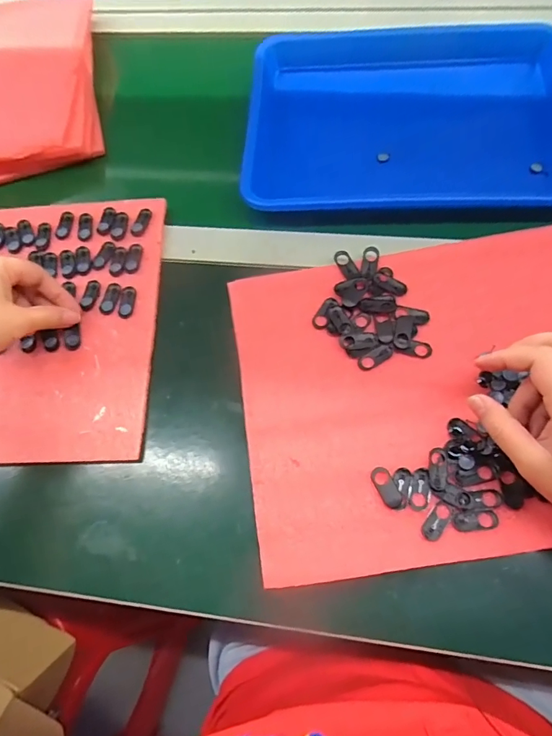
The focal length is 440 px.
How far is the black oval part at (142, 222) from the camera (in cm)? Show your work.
Edges: (149, 209), (134, 236)
Physical size ≈ 3.0 cm
Size in pixels = √((149 - 134)² + (236 - 209)²) = 31 px
Distance = focal length × physical size / size in pixels = 440 × 3.0 / 31 = 42.6 cm
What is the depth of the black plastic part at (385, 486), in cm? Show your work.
Edges: (376, 467), (399, 509)
Physical size ≈ 3.6 cm
Size in pixels = √((399 - 376)² + (509 - 467)²) = 48 px
Distance = focal length × physical size / size in pixels = 440 × 3.6 / 48 = 33.0 cm
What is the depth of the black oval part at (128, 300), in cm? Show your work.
Edges: (129, 286), (124, 318)
Physical size ≈ 3.0 cm
Size in pixels = √((129 - 124)² + (318 - 286)²) = 32 px
Distance = focal length × physical size / size in pixels = 440 × 3.0 / 32 = 41.2 cm
